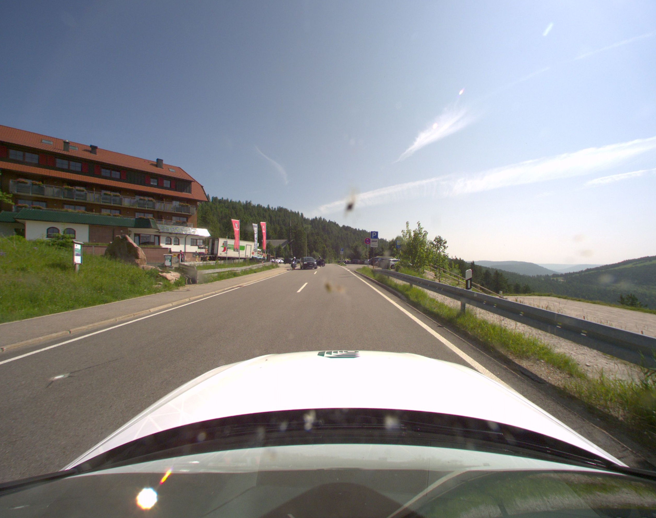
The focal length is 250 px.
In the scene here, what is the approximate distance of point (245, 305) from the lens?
27.0 feet

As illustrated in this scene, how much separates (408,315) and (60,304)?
32.1 feet

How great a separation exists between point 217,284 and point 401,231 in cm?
1609

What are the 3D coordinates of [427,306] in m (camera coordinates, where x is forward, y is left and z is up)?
(7.23, -2.91, -1.36)

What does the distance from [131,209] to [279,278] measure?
34479 millimetres

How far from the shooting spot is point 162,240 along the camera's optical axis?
4053cm

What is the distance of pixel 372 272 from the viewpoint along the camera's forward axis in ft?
59.3

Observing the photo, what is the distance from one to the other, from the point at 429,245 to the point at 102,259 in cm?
2266

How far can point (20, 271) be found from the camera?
30.8 feet

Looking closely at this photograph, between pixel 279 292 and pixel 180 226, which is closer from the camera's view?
pixel 279 292

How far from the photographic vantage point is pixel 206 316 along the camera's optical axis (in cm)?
681

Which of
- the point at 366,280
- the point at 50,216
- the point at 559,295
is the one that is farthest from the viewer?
the point at 559,295

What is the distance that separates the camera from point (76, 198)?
3427 cm

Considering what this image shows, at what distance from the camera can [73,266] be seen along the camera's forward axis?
36.4ft

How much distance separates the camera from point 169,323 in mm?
6268

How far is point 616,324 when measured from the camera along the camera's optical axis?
114 ft

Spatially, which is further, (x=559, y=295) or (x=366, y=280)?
(x=559, y=295)

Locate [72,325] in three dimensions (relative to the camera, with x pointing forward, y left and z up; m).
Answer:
(5.95, 5.81, -1.48)

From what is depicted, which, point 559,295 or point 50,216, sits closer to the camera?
point 50,216

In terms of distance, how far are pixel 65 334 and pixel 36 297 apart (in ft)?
11.2

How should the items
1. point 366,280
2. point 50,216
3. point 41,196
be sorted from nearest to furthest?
point 366,280
point 50,216
point 41,196

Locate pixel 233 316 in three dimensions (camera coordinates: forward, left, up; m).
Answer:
(6.76, 2.46, -1.50)

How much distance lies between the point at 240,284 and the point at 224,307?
23.2 feet
